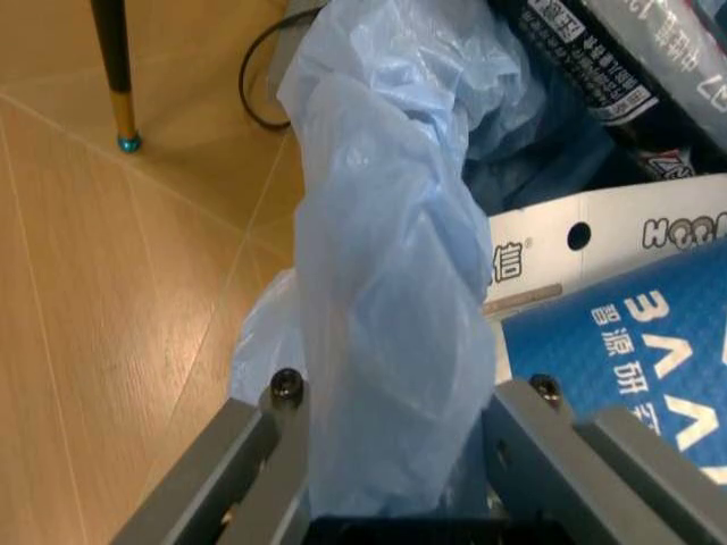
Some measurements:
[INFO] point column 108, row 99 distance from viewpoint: 0.60m.
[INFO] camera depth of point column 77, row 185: 0.55m.
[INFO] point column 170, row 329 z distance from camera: 0.54m.
